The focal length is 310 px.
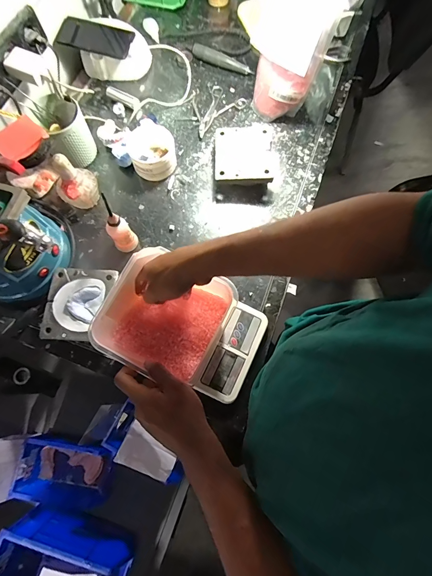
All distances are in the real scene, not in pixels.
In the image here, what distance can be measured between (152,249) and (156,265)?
9.8 centimetres

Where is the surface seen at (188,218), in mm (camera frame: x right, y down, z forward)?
(-57, -143, 633)

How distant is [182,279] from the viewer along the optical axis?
1.214 feet

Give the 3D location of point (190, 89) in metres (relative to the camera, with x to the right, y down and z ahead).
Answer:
(-0.062, -0.472, 0.732)

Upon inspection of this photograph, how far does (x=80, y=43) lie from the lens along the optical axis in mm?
672

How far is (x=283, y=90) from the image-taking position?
0.63 metres

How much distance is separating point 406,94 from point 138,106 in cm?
171.1

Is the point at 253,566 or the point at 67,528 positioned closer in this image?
the point at 253,566

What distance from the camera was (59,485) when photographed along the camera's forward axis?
2.045 feet

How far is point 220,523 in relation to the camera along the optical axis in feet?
1.03

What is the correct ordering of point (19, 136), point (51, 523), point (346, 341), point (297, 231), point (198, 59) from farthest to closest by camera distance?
1. point (198, 59)
2. point (51, 523)
3. point (19, 136)
4. point (297, 231)
5. point (346, 341)

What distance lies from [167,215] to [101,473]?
555 mm

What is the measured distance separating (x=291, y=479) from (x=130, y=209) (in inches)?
21.92

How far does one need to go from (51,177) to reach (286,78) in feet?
1.70

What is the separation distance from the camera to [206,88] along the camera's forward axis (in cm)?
74.4

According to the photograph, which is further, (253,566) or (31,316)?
(31,316)

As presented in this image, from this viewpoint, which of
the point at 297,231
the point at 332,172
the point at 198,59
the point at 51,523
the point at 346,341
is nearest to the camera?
the point at 346,341

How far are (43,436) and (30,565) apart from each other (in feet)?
0.76

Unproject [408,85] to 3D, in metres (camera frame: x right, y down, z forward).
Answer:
(1.052, -1.107, 1.687)

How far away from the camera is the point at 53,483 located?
2.036ft

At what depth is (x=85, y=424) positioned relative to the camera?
661mm

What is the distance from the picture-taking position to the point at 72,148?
0.60 metres

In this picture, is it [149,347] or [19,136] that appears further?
[19,136]
